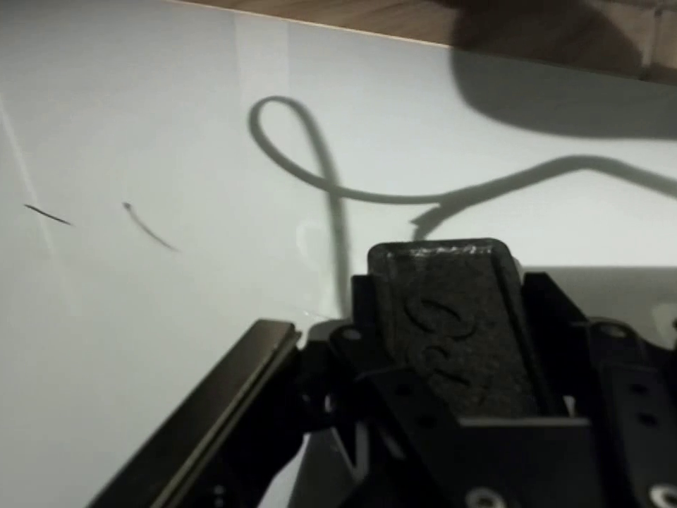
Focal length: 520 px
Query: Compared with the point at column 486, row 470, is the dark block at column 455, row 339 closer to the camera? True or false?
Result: false
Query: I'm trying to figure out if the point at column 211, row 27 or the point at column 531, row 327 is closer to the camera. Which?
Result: the point at column 531, row 327
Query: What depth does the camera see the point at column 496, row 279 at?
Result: ~6.1in
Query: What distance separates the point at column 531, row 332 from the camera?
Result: ~5.9in
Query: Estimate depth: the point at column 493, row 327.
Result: ~5.7in
